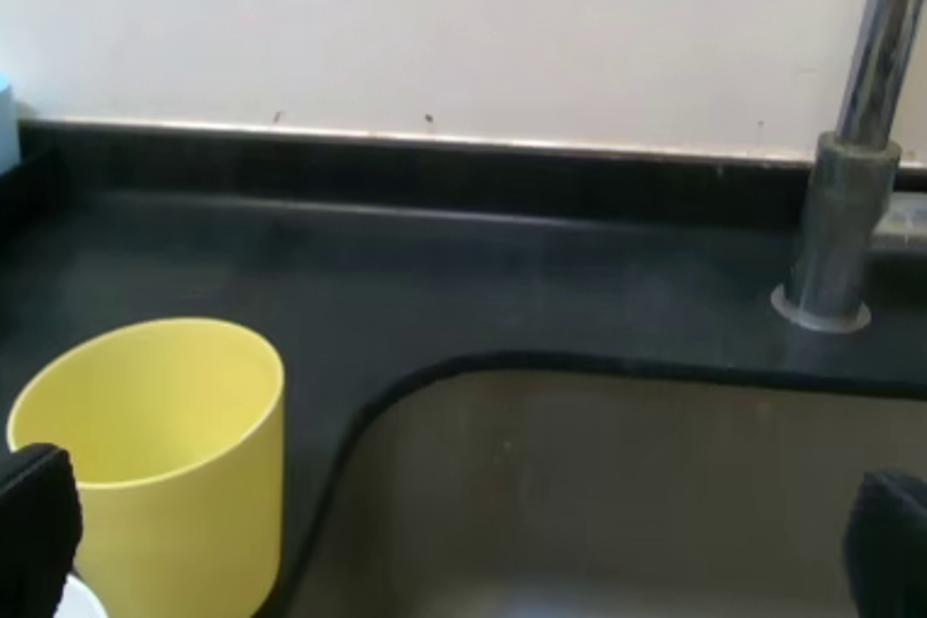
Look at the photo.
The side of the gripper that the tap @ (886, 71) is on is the right.
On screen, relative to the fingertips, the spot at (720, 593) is lower.
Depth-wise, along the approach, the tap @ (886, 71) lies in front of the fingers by 10.4 in.
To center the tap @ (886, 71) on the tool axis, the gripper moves 6.9 in to the right and 1.2 in down.
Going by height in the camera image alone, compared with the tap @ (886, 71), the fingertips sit lower.
